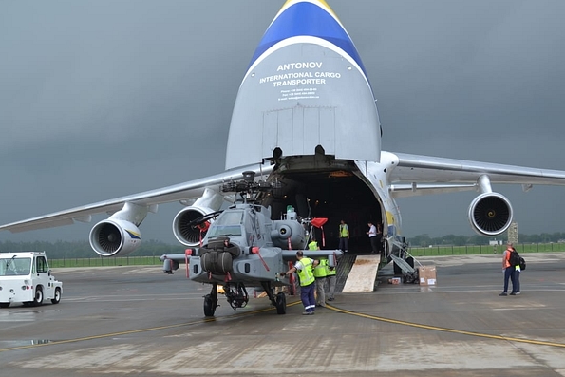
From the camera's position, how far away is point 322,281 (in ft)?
51.1

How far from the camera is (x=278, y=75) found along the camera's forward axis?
1879cm

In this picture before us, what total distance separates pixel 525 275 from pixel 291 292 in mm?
10441

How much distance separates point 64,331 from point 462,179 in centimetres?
1693

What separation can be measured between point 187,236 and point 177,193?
2.78 m

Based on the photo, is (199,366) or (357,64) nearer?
(199,366)

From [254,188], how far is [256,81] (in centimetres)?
384

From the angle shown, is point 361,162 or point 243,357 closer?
point 243,357

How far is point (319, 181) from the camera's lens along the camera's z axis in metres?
24.1

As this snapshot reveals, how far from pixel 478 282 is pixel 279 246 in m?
8.21

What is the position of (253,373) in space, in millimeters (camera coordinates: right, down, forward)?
(-332, 2089, 7776)

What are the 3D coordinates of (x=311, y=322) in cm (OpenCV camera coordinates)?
(54, 248, 1276)

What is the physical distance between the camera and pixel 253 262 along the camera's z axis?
1313cm

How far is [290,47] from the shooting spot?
19.1 metres

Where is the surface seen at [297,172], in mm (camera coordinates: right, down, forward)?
(465, -494, 21112)

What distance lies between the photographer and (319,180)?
23924 millimetres

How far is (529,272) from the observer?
2709 centimetres

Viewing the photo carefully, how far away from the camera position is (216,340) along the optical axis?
35.0ft

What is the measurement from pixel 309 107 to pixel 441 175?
8.76m

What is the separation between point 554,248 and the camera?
7293 centimetres

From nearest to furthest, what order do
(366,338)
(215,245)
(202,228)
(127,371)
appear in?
1. (127,371)
2. (366,338)
3. (215,245)
4. (202,228)

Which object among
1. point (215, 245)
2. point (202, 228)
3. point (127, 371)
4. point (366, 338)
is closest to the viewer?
point (127, 371)
